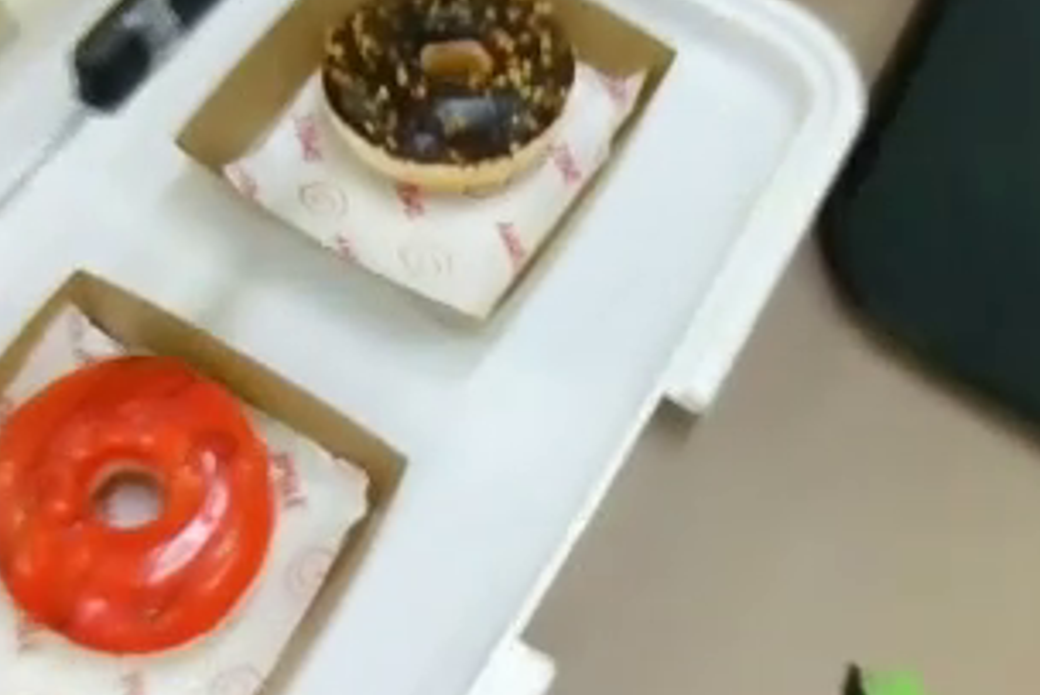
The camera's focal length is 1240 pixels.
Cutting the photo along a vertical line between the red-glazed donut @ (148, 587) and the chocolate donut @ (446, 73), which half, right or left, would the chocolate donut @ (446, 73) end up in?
Right

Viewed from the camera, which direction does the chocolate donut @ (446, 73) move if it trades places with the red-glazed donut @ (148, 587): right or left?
Left

